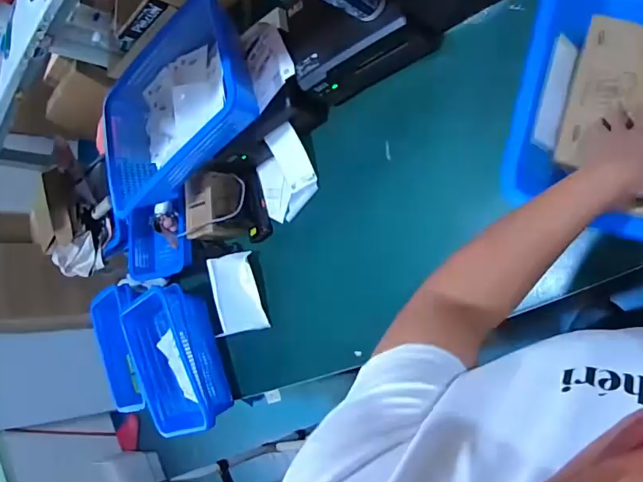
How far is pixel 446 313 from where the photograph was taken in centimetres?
41.6

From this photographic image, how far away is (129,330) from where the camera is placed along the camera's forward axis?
50.82 inches

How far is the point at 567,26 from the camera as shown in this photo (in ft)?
1.89

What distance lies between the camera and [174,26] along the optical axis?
103.9 centimetres

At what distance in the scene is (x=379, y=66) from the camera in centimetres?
85.8

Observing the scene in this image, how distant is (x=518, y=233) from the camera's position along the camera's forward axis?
43.3cm

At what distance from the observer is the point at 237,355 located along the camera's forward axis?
1.18 metres

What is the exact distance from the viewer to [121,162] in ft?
3.71

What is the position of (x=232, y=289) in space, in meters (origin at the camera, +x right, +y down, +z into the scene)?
(-0.210, 0.111, 1.125)

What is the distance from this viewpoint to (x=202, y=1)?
3.265 ft

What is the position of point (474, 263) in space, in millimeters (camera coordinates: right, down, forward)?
(136, 21, 424)
